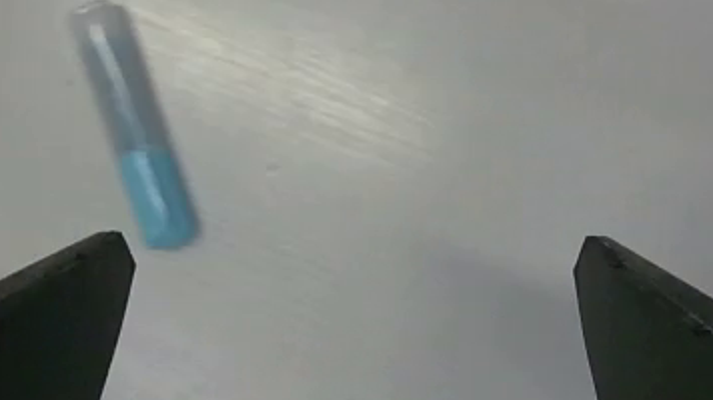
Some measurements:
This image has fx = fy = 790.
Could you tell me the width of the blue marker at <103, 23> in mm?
24
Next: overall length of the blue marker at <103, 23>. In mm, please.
119
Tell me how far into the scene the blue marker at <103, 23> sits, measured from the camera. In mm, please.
360
